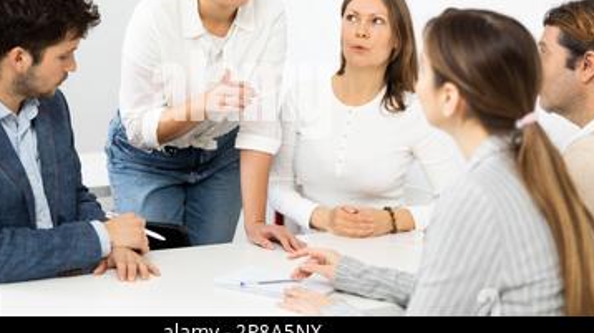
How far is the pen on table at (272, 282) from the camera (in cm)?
210.0
